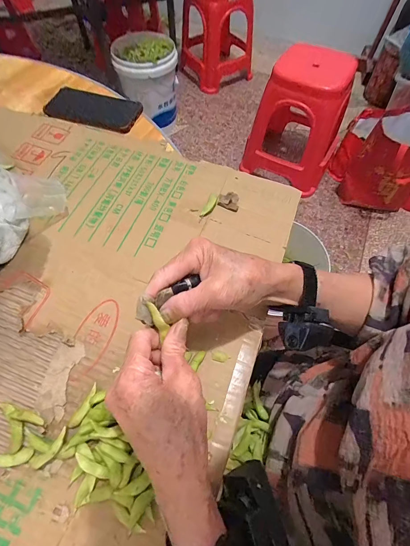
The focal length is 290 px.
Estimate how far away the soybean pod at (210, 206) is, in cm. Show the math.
Edge pixels: (215, 194), (202, 218)
Actual size ≈ 3.9 cm
Apparent size = √((215 - 202)² + (218 - 194)²) = 27 px
Depth = focal length × actual size / apparent size = 290 × 3.9 / 27 = 41.9 cm
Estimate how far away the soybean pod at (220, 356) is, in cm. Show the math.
Edge pixels: (211, 354), (229, 359)
Actual size ≈ 2.0 cm
Apparent size = √((229 - 211)² + (359 - 354)²) = 19 px
Depth = focal length × actual size / apparent size = 290 × 2.0 / 19 = 30.5 cm
